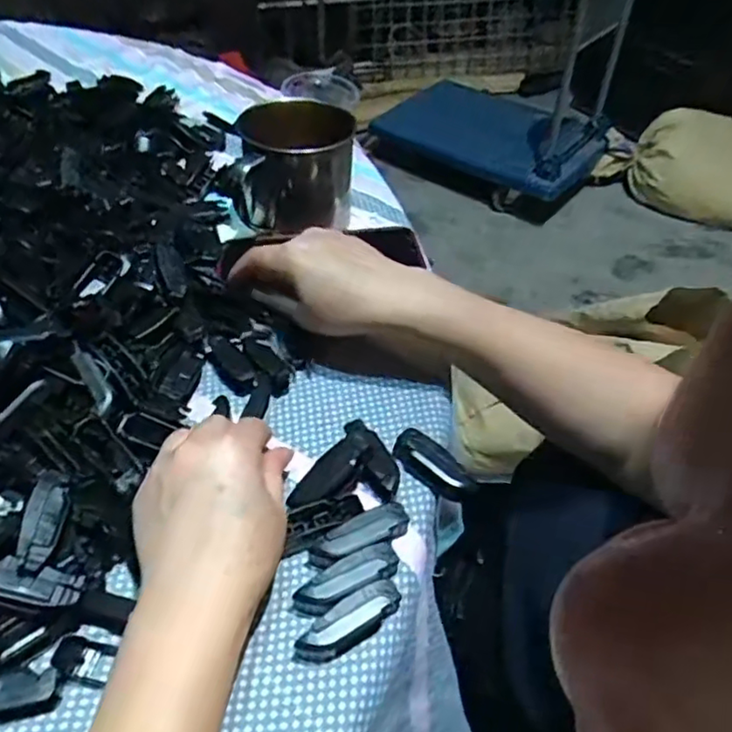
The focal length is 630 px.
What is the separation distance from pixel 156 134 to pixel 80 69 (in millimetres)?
273

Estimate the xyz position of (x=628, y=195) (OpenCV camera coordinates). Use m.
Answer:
(0.883, -0.575, 2.134)

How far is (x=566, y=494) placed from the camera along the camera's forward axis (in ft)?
1.468

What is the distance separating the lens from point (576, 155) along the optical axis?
6.836 feet

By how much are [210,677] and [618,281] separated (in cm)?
202.0

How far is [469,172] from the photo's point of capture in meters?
2.056

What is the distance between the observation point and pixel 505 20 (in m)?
2.473

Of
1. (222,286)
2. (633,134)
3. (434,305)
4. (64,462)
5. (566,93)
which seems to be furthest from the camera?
(633,134)

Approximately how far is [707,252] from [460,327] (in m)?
2.024

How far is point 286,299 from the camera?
1.366ft

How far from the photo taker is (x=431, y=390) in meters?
0.423

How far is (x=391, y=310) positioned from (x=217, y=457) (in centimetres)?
14.5

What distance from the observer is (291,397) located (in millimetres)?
418

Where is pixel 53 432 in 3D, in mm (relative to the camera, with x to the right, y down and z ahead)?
(-166, 36, 338)

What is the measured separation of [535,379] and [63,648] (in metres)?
0.305

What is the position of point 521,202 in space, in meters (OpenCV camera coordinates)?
(0.510, -0.536, 2.075)

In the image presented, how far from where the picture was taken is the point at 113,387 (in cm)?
36.3

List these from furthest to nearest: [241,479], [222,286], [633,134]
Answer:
1. [633,134]
2. [222,286]
3. [241,479]

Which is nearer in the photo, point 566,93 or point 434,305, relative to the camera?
point 434,305

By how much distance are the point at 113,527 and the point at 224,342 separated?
0.500ft

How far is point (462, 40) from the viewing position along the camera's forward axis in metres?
2.610

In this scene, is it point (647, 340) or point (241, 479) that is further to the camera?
point (647, 340)

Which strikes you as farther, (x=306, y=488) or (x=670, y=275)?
(x=670, y=275)
